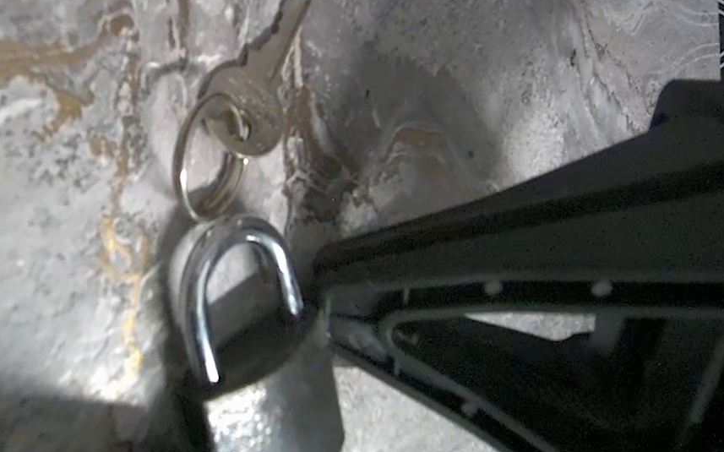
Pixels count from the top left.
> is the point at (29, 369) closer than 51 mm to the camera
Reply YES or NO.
NO.
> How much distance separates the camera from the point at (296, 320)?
113 mm.
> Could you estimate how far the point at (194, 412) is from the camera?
95 mm.
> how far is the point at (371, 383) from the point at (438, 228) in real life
49 mm.
